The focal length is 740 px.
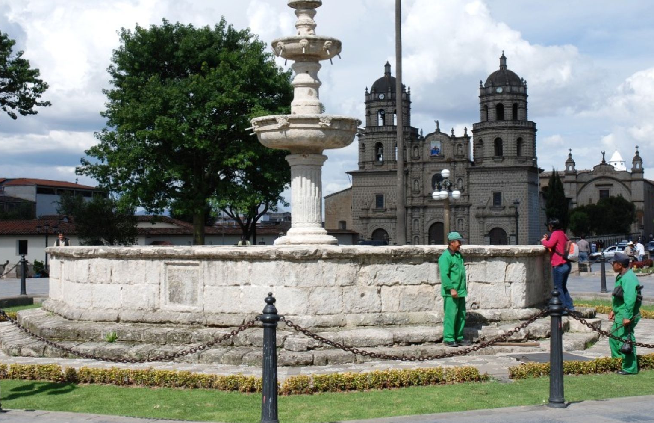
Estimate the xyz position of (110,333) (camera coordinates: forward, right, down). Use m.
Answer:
(8.84, -2.55, 1.44)

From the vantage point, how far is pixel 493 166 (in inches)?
2931

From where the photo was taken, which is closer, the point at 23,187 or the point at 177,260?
the point at 177,260

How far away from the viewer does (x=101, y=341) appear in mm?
8871

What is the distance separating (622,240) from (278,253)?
64.6 meters

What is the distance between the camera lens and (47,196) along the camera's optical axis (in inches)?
2641

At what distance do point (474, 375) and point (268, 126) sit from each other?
4400 mm

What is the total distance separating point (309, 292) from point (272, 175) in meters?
19.7

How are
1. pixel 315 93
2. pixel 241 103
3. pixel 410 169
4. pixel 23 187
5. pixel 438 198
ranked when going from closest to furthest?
pixel 315 93, pixel 438 198, pixel 241 103, pixel 23 187, pixel 410 169

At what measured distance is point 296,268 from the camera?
27.6 feet

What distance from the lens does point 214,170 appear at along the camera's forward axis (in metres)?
28.6

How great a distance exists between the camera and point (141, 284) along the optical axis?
30.1ft

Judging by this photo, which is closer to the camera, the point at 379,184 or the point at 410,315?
the point at 410,315

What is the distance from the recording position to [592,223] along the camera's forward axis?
257 ft

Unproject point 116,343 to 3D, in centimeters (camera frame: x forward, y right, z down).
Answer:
(875, -245, 154)

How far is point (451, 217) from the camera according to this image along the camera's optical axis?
247 feet

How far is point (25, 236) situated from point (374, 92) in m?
45.9

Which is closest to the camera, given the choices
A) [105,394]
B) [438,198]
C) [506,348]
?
[105,394]

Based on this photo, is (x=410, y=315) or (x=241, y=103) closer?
(x=410, y=315)

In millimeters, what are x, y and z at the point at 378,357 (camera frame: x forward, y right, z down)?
(7476, 517, 1461)

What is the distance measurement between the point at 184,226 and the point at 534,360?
3945cm

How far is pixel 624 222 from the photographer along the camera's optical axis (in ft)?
259

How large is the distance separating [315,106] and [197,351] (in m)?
4.21
